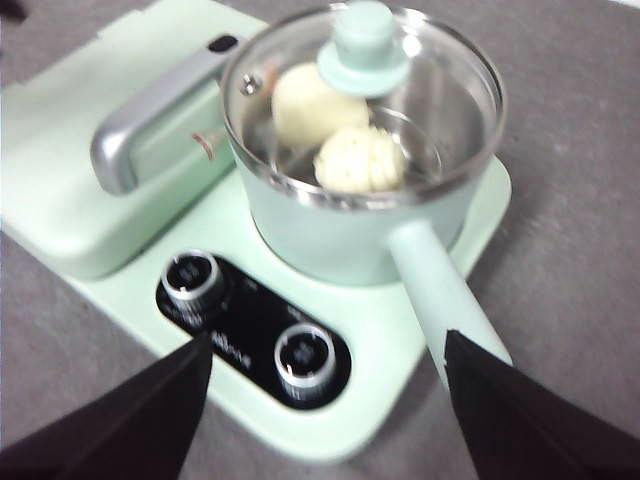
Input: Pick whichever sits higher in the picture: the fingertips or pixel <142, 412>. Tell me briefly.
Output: In the picture, the fingertips appear higher than pixel <142, 412>.
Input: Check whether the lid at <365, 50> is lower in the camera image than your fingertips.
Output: No.
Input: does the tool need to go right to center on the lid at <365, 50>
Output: yes
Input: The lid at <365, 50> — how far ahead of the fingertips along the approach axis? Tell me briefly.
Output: Estimated 13.5 cm.
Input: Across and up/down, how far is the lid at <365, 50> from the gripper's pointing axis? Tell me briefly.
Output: You'd move 1.8 cm right and 7.8 cm up.
